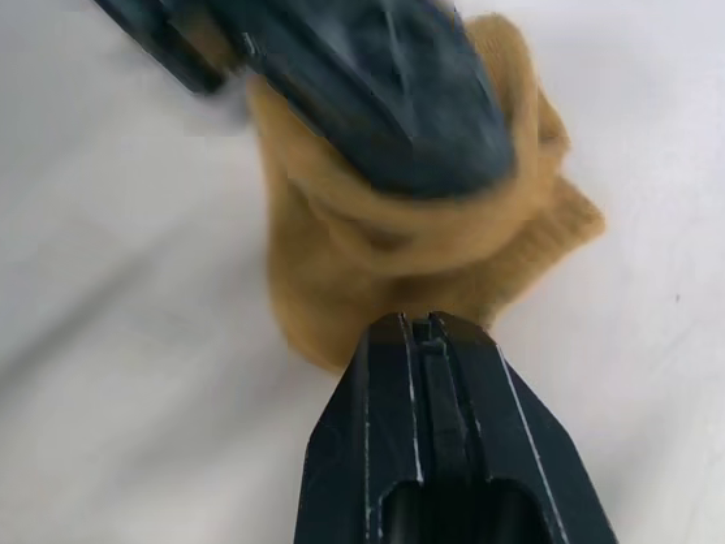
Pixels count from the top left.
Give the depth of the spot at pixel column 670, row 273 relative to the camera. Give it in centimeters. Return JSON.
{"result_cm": 13.5}
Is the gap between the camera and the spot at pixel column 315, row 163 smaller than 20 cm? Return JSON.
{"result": true}
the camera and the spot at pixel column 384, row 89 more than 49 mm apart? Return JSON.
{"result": true}
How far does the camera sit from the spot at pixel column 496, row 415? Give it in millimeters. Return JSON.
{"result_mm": 63}
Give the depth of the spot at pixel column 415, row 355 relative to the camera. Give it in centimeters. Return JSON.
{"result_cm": 7.4}
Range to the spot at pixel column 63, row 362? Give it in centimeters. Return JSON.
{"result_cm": 12.4}
